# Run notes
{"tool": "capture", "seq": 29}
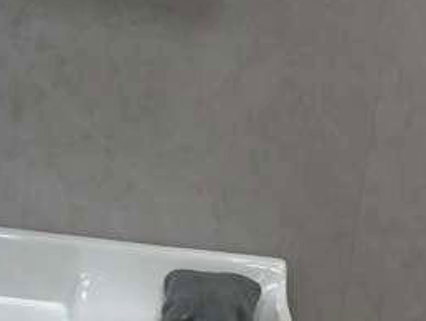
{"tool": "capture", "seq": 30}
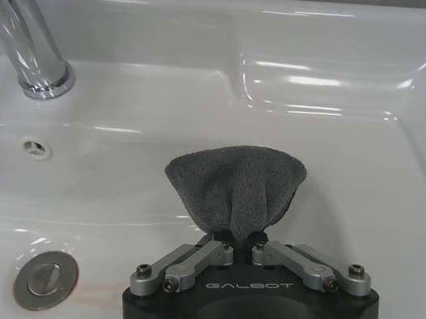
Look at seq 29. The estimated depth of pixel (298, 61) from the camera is 697 mm.
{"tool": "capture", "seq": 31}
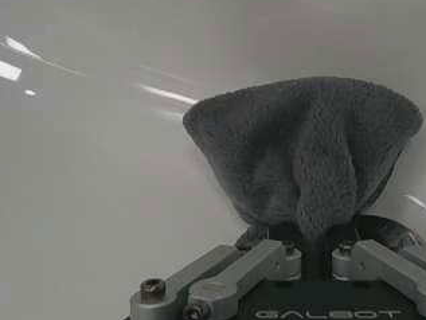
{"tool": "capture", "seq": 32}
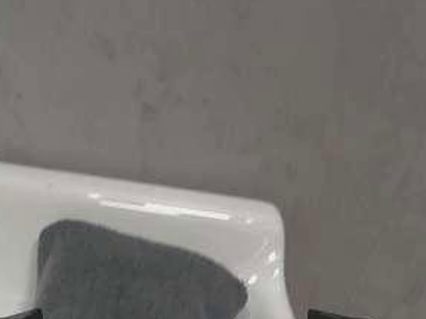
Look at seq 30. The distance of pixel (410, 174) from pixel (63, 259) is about 354 mm.
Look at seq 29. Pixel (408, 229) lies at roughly 729 mm from the camera.
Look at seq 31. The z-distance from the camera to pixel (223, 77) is 251 mm.
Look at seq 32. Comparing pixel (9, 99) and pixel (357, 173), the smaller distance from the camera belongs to pixel (9, 99).
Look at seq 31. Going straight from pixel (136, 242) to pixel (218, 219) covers 40 mm.
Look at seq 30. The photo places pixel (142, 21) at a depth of 302 mm.
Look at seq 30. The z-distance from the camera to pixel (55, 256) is 334 mm.
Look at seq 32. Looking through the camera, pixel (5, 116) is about 280 mm away.
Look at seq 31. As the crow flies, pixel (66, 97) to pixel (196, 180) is 87 mm.
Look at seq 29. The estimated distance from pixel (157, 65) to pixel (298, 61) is 149 mm.
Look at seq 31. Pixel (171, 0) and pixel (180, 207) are 97 mm apart.
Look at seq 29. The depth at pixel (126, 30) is 692 mm.
